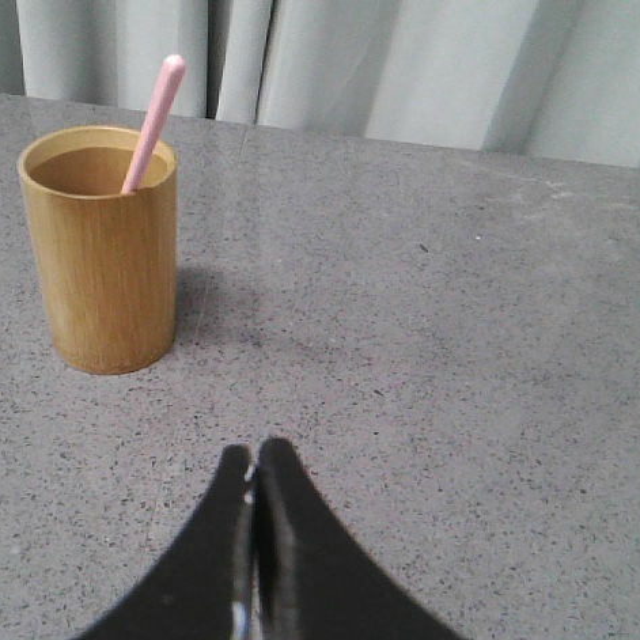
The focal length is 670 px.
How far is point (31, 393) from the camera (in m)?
0.398
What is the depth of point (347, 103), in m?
0.707
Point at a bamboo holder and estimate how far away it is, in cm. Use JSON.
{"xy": [103, 243], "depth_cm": 34.6}
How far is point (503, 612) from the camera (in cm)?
32.1
